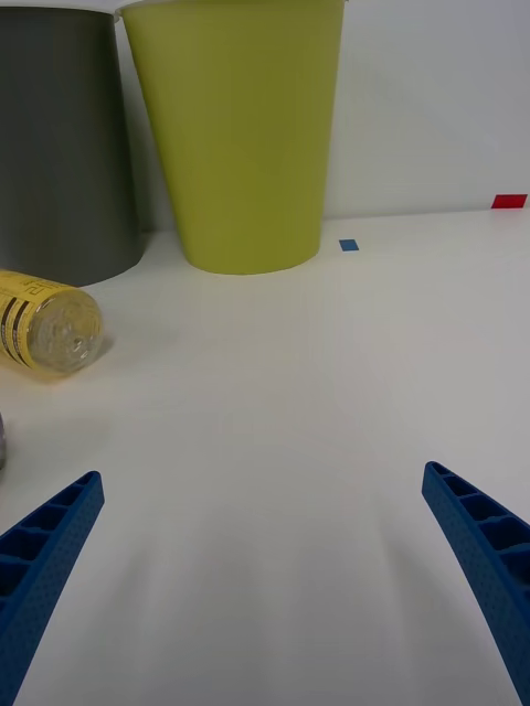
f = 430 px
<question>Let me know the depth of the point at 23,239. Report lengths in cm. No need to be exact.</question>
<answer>41 centimetres.</answer>
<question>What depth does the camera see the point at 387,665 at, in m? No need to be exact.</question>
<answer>0.15 metres.</answer>
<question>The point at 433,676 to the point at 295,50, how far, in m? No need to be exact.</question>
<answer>0.40 metres.</answer>
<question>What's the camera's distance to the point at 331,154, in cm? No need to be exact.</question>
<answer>55 centimetres.</answer>
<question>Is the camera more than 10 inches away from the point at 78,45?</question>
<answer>Yep.</answer>
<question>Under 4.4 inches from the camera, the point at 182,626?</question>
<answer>Nope.</answer>
